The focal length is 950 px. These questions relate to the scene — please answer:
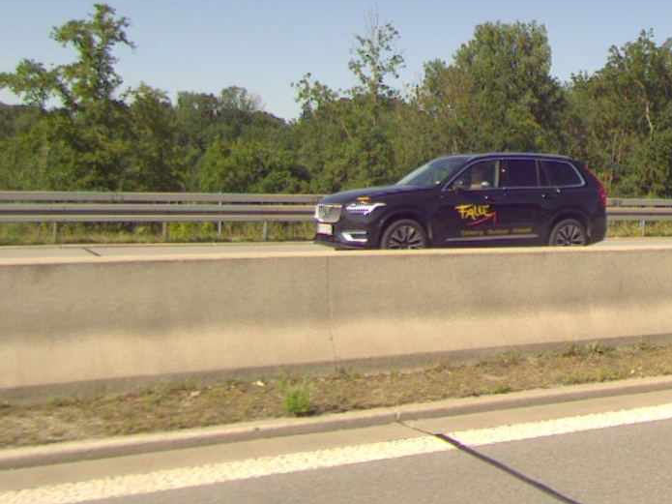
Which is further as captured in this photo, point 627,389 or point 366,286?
point 366,286

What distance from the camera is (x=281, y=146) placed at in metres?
80.0

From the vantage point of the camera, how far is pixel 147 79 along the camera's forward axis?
72272mm

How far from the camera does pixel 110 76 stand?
64.7 m

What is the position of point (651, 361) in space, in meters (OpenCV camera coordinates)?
(2.53, 0.85, 7.46)

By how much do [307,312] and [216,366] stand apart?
2.56 feet

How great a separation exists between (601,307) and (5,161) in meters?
55.1

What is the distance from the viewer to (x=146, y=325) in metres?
6.71

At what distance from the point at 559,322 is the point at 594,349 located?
1.20 feet

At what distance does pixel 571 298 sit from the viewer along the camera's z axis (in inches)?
317

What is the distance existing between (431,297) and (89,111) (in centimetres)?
6144

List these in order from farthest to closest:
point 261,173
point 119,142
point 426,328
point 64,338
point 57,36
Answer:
point 261,173 → point 119,142 → point 57,36 → point 426,328 → point 64,338

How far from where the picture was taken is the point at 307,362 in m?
6.99

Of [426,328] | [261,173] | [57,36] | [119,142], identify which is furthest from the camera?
[261,173]

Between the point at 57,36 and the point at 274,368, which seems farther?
the point at 57,36

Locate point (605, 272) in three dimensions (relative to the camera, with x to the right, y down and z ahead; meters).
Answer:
(2.38, 0.18, 8.19)

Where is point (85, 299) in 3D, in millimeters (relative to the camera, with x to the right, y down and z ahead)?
(-1596, 282, 6525)

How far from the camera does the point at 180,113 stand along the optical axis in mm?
73838

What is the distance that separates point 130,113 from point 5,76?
778 centimetres

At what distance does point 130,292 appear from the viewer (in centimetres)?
662

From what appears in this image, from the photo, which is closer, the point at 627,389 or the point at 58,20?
the point at 627,389

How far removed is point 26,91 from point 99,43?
18.5 ft

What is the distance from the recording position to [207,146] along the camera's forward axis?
80.4 metres
